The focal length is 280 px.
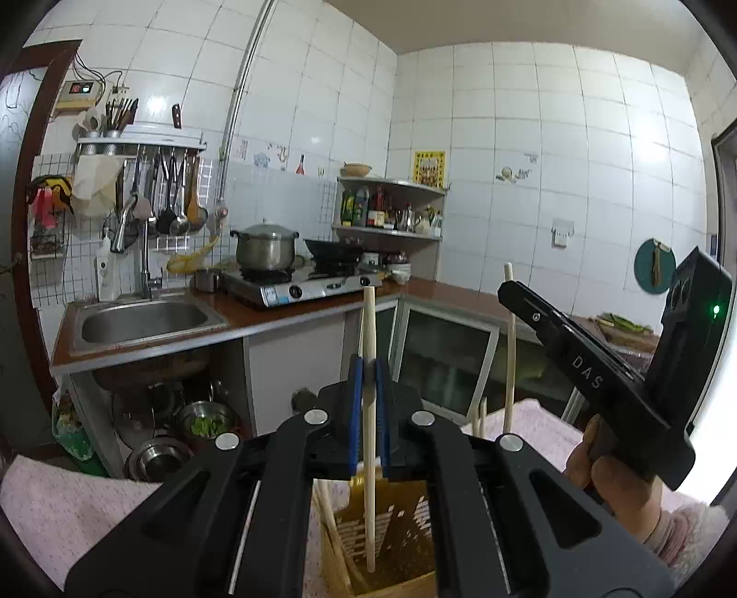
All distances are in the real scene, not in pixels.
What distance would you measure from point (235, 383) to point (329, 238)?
115.4cm

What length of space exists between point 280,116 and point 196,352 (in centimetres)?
124.1

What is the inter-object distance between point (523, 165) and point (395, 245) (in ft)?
3.520

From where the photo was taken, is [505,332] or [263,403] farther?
[505,332]

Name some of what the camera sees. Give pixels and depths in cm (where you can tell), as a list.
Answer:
- lidded pot (267,245): 100.4 cm
- dark wok (332,251): 132.9 cm
- pink cloth (69,511)
- gas stove (299,287): 102.0 cm
- fluffy pink sleeve (681,538)
- yellow slotted holder (406,529): 18.8 cm

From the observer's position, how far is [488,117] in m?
1.546

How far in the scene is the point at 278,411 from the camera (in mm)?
1039

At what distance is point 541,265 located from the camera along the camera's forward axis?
1.516m

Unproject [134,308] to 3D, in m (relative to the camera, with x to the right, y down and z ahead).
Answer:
(-0.822, 0.054, 0.753)

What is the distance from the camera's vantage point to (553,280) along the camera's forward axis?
147.6cm

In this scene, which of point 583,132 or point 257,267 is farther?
point 583,132

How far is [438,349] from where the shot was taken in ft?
4.694

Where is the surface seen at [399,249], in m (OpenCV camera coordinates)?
(0.230, -0.320, 2.063)

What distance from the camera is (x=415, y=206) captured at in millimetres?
1907

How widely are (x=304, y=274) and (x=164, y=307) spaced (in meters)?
0.609

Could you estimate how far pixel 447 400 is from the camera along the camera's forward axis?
1422 millimetres

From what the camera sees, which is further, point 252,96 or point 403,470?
point 252,96

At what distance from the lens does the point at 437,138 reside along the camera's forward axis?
5.905 ft
